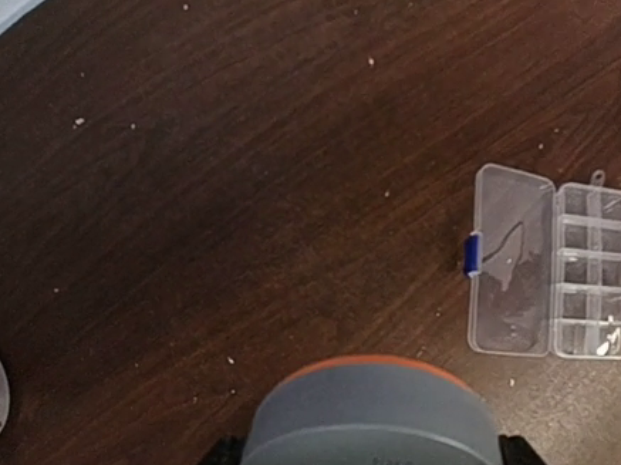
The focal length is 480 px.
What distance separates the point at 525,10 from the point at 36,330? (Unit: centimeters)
49.8
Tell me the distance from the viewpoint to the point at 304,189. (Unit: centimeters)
34.5
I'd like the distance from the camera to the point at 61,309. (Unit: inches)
13.3
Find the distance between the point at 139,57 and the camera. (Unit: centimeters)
38.5
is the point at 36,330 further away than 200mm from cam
Yes.
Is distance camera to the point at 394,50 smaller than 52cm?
Yes.
